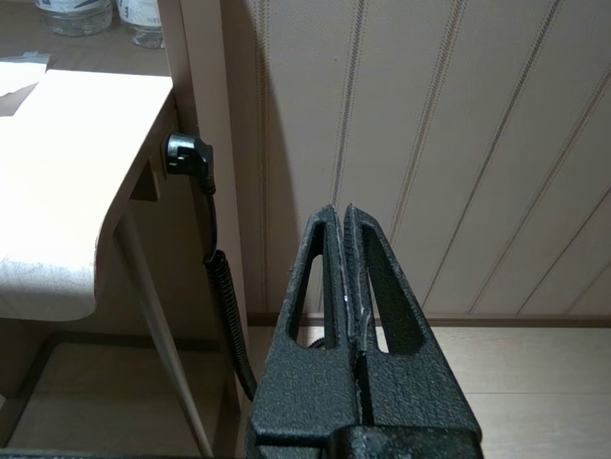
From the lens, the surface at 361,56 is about 0.59 m away.
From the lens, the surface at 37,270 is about 0.24 m away.
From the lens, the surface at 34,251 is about 0.25 m away.
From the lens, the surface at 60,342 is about 1.07 m away.
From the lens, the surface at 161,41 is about 0.42 m away.
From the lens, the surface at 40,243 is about 0.25 m away.
